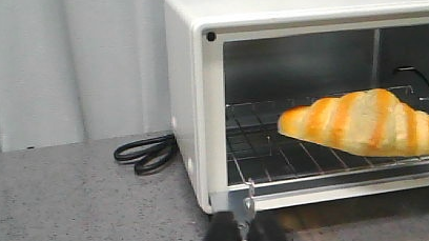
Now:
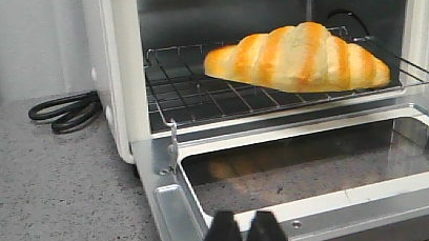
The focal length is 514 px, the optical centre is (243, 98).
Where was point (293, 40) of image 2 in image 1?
[364, 107]
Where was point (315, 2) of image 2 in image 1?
[381, 59]
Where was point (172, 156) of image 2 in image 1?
[249, 212]
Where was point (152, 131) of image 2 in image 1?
[229, 183]
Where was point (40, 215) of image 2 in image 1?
out of view
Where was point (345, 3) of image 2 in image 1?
[410, 61]
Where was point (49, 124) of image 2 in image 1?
[132, 165]
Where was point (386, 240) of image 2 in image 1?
out of view
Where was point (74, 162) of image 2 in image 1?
[155, 205]
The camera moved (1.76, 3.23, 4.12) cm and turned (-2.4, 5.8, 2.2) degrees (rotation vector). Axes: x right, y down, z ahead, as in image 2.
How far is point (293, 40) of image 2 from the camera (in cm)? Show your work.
Match in image 1: (364, 107)
Lens distortion: small
With the camera's turn undone = (364, 107) rotated by (2.4, -5.8, -2.2) degrees = (310, 82)
Shift in y = 82 - 40 = 42 px
Pixels from centre = 82 - 98 = -16 px
Depth = (focal length * move down - pixels from centre * move ahead) / shift = (514 * 3.23 - (-16) * 4.12) / 42 = (1660.22 - (-65.92)) / 42 = 1726.14 / 42 = 41.1 cm
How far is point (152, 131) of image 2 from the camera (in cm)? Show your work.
Match in image 1: (229, 183)
Lens distortion: small
With the camera's turn undone = (229, 183) rotated by (2.4, -5.8, -2.2) degrees = (180, 163)
Shift in y = 163 - 131 = 32 px
Pixels from centre = 163 - 98 = 65 px
Depth = (focal length * move down - pixels from centre * move ahead) / shift = (514 * 3.23 - 65 * 4.12) / 32 = (1660.22 - 267.8) / 32 = 1392.42 / 32 = 43.5 cm
